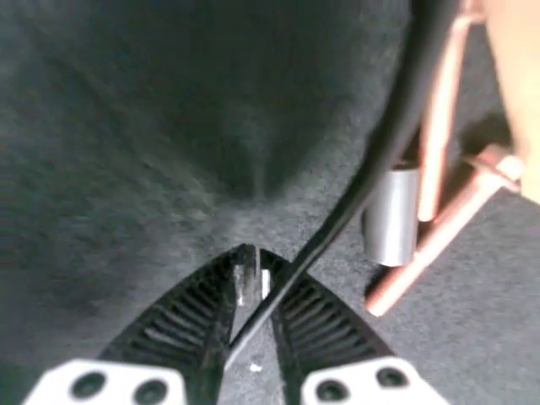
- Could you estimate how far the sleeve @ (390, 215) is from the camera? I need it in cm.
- about 12.6 cm
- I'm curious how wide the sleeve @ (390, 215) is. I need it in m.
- about 0.018 m
